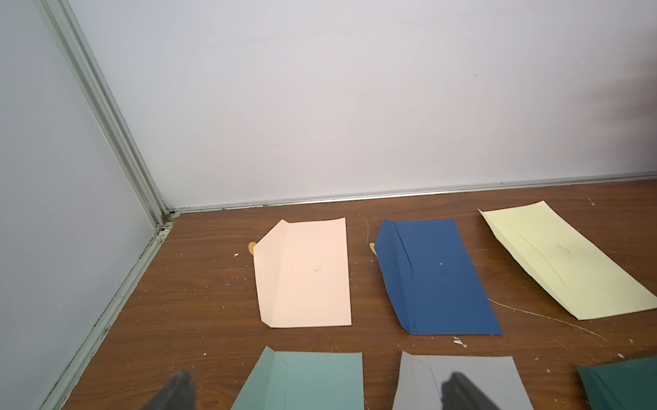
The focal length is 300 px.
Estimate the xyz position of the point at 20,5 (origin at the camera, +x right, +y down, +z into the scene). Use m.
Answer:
(-0.430, -0.261, 0.400)

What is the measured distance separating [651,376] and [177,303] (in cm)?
59.4

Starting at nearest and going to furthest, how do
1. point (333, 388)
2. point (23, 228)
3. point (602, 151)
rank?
point (333, 388) → point (23, 228) → point (602, 151)

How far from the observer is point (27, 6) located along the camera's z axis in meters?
0.41

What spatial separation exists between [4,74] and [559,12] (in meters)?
0.79

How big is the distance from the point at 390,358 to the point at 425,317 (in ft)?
0.24

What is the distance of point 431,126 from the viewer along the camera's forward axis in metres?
0.57

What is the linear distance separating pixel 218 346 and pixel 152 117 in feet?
1.44

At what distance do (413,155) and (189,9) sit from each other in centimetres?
46.4

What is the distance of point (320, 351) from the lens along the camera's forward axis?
14.69 inches

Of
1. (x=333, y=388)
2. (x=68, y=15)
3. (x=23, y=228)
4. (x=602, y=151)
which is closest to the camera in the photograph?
(x=333, y=388)

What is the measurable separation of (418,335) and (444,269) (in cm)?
11.8

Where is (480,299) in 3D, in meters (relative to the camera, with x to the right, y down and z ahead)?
(0.206, 0.121, 0.411)

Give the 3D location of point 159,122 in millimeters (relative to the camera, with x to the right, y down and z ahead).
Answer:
(-340, -154, 582)

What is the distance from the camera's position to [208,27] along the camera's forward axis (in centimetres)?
49.3

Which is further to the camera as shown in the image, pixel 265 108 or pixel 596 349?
pixel 265 108

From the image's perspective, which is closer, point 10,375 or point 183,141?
point 10,375

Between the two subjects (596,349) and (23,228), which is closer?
(596,349)

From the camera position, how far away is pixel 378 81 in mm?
529

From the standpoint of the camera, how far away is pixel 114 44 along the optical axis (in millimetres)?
510

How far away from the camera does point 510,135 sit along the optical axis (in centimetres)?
56.9

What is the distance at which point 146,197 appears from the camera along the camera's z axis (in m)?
0.62

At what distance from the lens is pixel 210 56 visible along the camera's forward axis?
0.52 meters
